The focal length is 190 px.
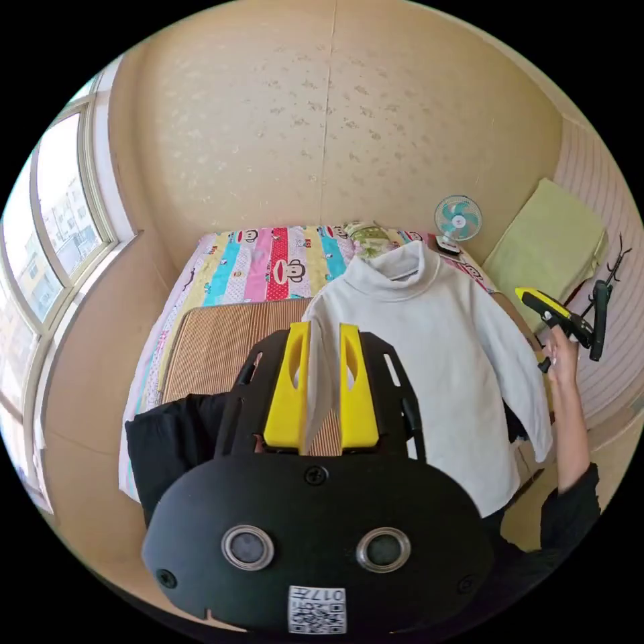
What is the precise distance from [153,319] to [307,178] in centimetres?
164.2

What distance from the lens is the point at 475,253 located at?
171.3 cm

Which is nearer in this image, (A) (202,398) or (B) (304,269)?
(A) (202,398)

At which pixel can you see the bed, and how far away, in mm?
(202,336), 798 mm

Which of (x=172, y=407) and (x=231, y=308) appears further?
(x=231, y=308)

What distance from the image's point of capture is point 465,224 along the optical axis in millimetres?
1131

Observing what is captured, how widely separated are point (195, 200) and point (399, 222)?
1.780 metres

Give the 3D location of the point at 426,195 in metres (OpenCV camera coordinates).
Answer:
(0.898, -1.165, 1.267)

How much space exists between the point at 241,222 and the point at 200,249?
0.407 metres

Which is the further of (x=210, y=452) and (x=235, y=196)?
(x=235, y=196)

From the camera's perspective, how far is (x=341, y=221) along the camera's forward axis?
1.465 meters

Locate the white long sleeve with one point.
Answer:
[428,361]

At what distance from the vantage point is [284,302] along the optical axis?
93.9 centimetres

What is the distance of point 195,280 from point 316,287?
2.616ft

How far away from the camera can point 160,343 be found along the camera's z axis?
74.5 centimetres

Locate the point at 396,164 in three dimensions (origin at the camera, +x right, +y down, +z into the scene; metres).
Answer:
(0.566, -1.282, 1.081)

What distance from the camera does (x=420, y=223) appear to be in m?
1.483

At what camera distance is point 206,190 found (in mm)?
1083

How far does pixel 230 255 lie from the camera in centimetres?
120.1
